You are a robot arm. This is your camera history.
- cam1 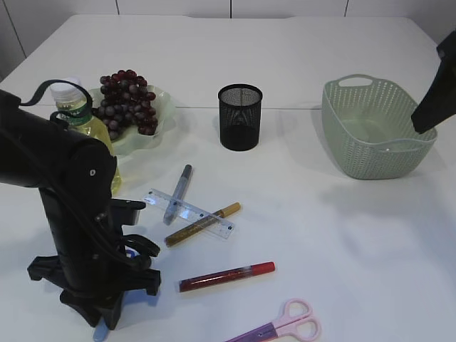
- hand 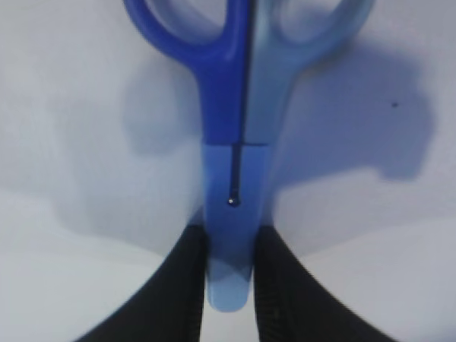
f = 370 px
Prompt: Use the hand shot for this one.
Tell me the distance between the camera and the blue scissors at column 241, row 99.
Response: 89 mm

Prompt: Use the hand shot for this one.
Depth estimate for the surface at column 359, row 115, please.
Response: 98 mm

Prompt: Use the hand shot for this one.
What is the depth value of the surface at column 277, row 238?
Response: 109 mm

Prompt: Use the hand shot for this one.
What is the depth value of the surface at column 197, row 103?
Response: 96 mm

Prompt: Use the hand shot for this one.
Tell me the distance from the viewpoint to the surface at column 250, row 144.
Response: 96 mm

